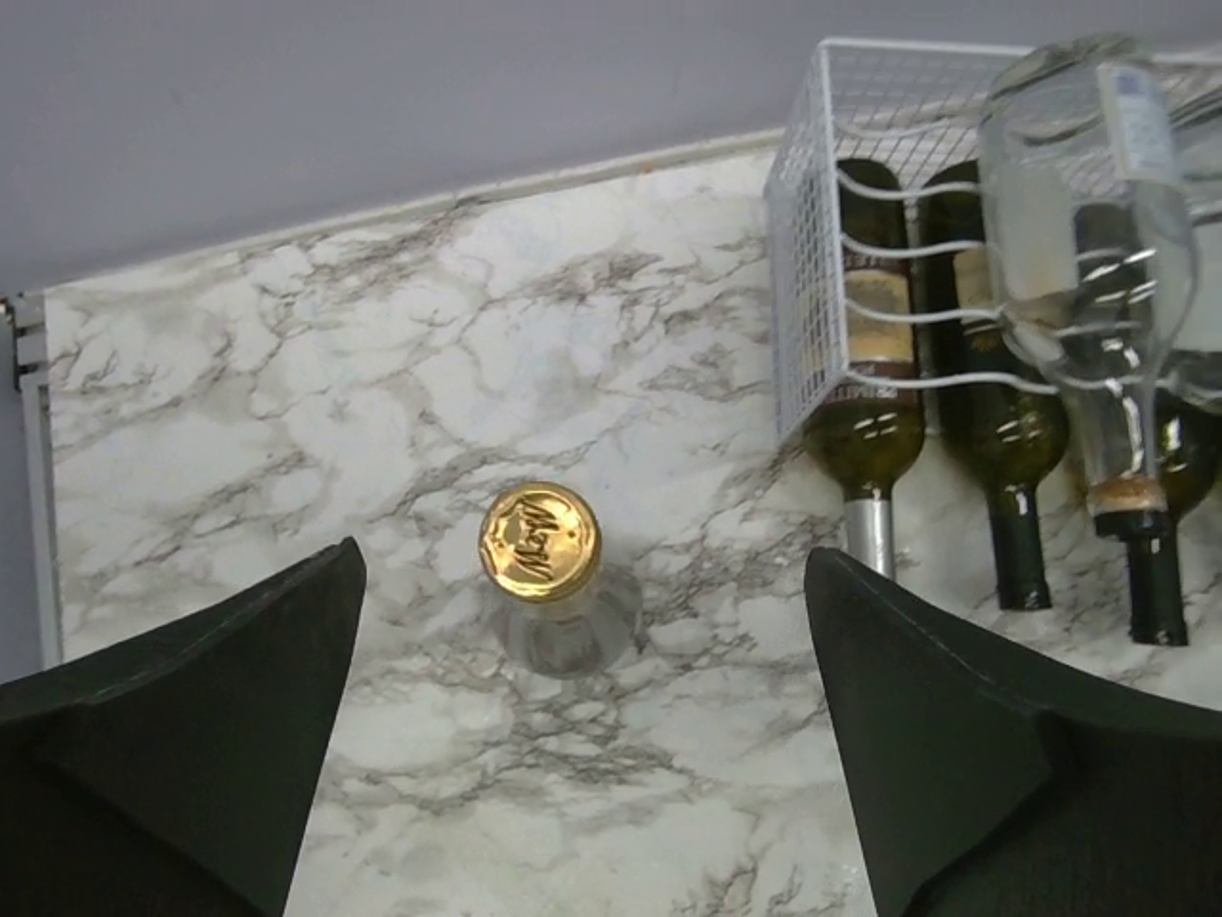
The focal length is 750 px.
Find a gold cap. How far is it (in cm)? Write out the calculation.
Pixel: (541, 539)
Edge pixels: (480, 541), (600, 541)
Span in pixels = 600 - 480 = 120 px
Real span: about 2.7 cm
Depth = focal length * real span / span in pixels = 750 * 2.7 / 120 = 16.9 cm
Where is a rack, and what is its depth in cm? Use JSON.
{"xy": [898, 104], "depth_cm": 45.7}
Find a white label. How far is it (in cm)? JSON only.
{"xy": [1135, 106], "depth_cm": 36.2}
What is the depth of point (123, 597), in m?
0.478
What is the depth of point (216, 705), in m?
0.094
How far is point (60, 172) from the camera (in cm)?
45.1
